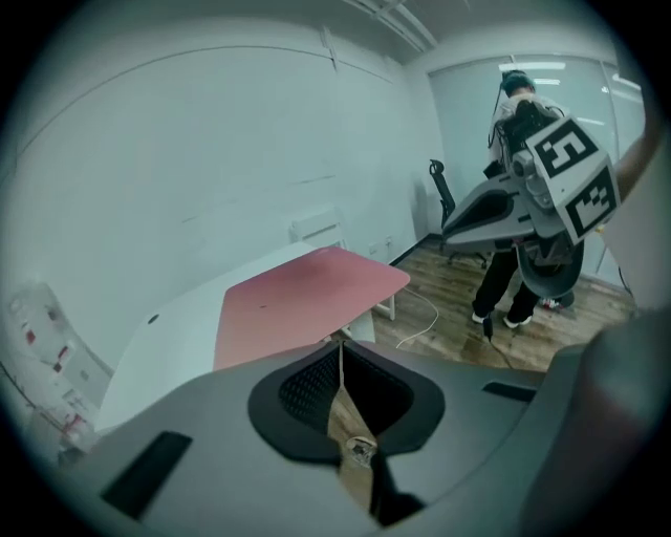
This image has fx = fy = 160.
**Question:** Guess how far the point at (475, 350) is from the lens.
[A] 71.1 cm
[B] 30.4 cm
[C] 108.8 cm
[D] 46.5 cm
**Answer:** A

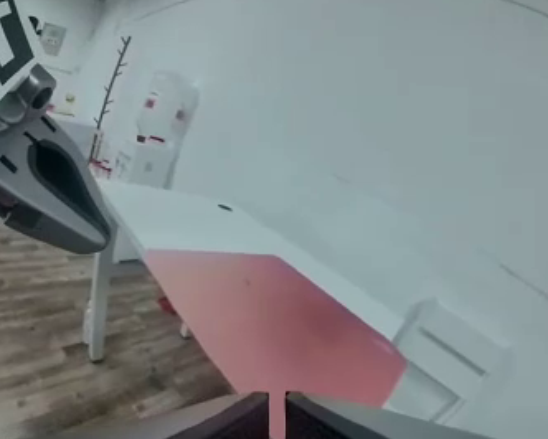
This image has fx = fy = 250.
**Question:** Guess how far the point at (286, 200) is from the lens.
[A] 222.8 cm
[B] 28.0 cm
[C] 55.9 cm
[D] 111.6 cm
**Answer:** D

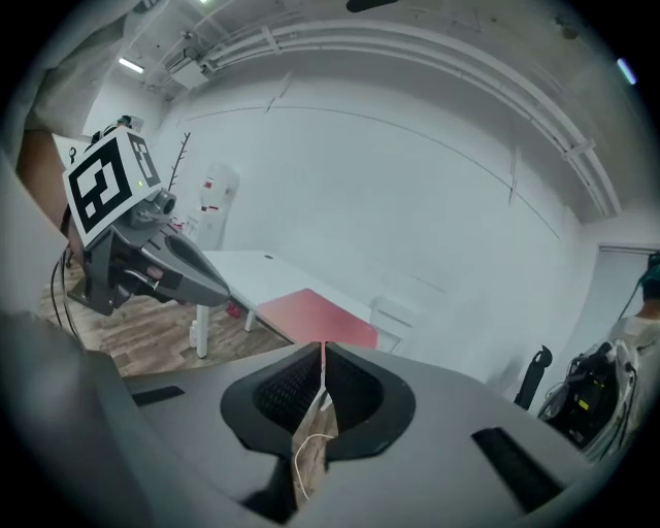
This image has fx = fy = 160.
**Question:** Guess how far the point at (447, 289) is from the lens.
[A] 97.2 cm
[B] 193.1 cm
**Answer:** A

